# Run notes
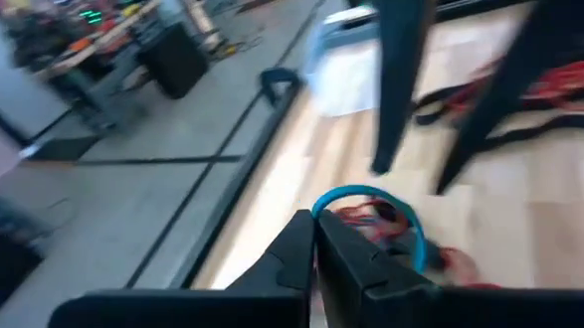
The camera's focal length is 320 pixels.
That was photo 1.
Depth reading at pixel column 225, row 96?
around 2.93 meters
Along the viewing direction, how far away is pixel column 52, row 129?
around 3.98 meters
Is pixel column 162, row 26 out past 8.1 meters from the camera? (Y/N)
N
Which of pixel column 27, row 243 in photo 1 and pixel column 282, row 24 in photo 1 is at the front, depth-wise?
pixel column 27, row 243 in photo 1
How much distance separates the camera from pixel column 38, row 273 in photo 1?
around 2.12 meters
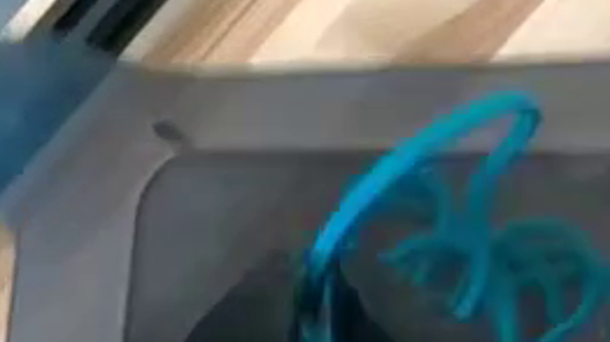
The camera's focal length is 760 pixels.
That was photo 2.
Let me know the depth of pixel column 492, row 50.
around 0.22 meters
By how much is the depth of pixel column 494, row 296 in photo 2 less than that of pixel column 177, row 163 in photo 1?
2.22 meters
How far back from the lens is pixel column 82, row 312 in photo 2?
around 0.23 meters
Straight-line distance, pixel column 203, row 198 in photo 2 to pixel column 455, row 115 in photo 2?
around 0.08 meters
